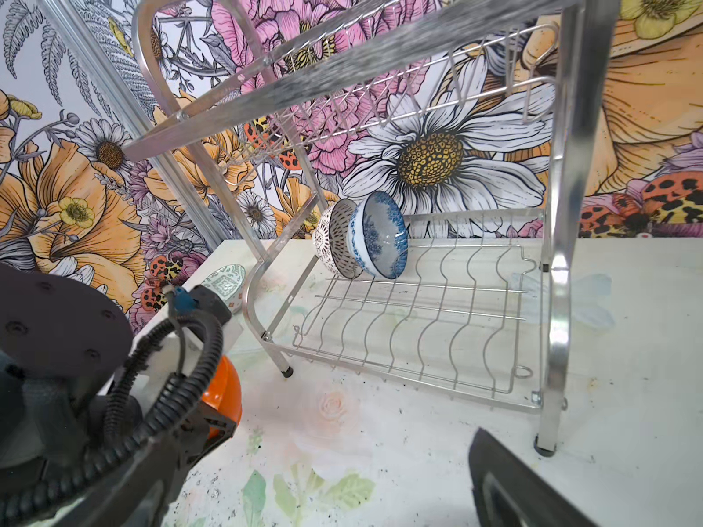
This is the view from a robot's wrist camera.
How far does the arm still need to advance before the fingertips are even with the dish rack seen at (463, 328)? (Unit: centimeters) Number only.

25.4

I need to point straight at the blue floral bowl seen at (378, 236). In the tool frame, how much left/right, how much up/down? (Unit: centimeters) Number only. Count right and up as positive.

(9.5, -6.8)

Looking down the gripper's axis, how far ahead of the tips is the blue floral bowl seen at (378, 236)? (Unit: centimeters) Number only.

38.4

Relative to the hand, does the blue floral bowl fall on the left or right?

right

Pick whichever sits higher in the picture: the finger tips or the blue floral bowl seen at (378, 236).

the blue floral bowl seen at (378, 236)

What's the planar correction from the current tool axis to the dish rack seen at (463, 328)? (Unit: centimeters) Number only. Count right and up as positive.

(18.9, -14.0)

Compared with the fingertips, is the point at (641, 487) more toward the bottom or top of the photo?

bottom

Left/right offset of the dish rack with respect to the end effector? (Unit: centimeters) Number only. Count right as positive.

18.9

